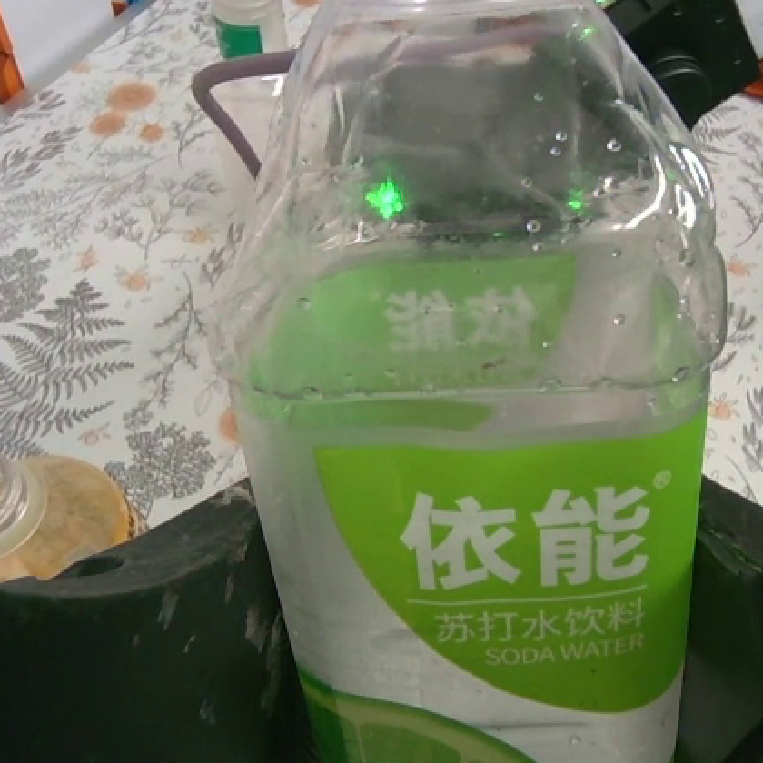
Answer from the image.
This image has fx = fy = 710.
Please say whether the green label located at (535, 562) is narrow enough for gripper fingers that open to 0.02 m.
No.
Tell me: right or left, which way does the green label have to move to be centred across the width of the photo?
Left.
